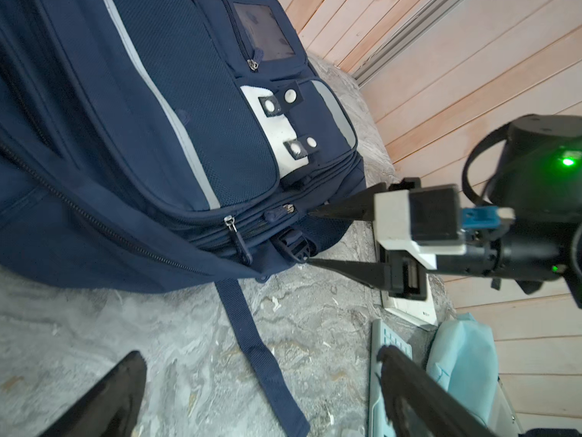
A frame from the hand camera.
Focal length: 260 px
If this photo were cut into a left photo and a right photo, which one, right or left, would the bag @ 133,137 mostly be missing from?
right
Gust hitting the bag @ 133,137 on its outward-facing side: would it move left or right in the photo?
right
